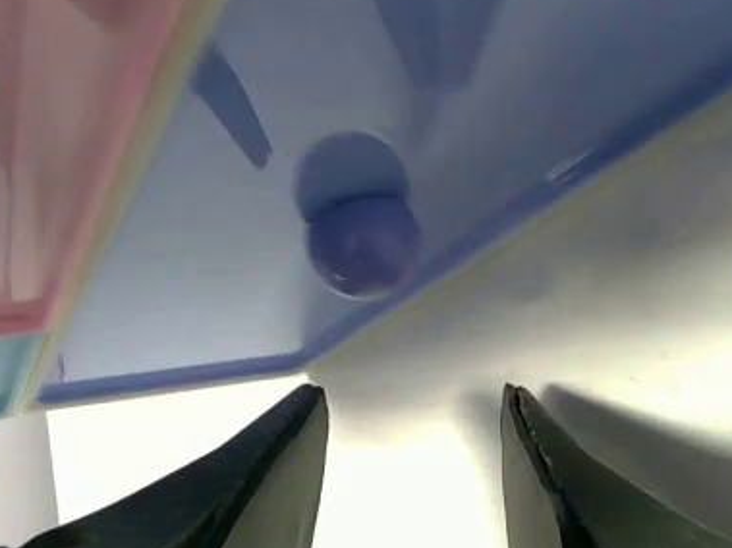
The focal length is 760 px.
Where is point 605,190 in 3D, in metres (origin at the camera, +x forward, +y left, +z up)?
(0.131, -0.042, 0.015)

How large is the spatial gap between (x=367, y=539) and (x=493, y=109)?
14.8cm

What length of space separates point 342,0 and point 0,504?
0.818 m

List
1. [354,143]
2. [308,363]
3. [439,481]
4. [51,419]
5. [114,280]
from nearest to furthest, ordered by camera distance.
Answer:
1. [354,143]
2. [114,280]
3. [439,481]
4. [308,363]
5. [51,419]

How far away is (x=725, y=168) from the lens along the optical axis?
0.110 m

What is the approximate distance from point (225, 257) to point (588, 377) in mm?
68

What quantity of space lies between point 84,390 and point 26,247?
0.284 feet

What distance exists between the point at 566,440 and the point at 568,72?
53 mm

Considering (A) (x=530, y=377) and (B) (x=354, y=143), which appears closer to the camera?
(B) (x=354, y=143)

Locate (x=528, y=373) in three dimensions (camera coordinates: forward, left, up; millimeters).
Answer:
(150, -33, -20)

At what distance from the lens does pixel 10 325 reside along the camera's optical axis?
13.3cm

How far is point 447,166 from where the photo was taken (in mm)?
118

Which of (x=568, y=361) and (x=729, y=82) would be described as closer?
(x=729, y=82)

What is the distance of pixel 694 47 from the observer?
0.098 meters

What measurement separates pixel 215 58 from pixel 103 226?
0.038 meters

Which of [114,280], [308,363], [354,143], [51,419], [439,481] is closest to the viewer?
[354,143]

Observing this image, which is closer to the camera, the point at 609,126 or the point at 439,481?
the point at 609,126

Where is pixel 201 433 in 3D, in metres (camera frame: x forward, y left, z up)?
(0.340, 0.072, -0.071)

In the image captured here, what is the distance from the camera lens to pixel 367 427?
0.209 metres

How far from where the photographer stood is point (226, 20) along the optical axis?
2.96 inches

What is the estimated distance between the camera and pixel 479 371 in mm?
164

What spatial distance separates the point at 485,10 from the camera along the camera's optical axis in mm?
83

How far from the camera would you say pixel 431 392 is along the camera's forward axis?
0.593ft
